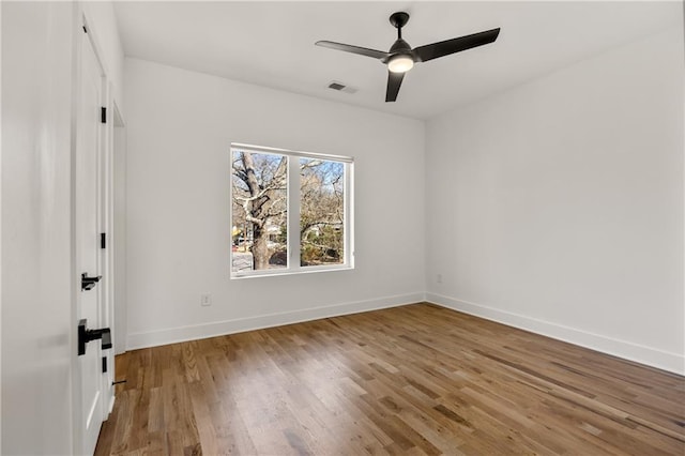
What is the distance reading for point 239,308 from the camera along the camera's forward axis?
360 cm

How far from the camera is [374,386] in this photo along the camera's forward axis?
7.78 ft

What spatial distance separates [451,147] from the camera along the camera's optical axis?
4.58 metres

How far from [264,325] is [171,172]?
190cm

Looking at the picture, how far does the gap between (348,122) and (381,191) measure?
1.03 meters

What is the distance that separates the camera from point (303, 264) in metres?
4.11

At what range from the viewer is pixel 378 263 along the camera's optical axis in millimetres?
4562

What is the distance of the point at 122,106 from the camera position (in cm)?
288

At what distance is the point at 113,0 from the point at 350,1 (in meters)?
1.66

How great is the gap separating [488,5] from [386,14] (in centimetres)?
72

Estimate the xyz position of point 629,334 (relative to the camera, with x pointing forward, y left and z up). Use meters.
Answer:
(2.89, -2.52, -0.93)

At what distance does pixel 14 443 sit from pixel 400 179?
4.57 metres

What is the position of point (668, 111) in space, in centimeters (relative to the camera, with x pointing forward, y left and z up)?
(268, -265, 94)

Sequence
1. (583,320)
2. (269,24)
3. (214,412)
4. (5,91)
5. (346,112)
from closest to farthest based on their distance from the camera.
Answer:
(5,91) → (214,412) → (269,24) → (583,320) → (346,112)

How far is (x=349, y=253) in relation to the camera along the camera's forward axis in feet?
14.6

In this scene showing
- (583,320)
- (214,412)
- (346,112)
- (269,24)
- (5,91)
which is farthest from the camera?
(346,112)

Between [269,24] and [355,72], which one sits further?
[355,72]

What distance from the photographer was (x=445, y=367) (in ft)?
8.82

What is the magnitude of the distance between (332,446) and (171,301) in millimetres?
2277

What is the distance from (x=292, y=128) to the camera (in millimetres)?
3914

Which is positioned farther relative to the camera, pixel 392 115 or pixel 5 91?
pixel 392 115

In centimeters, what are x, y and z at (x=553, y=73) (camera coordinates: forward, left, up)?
(340, -219, 160)

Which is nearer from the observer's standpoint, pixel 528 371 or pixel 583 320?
pixel 528 371
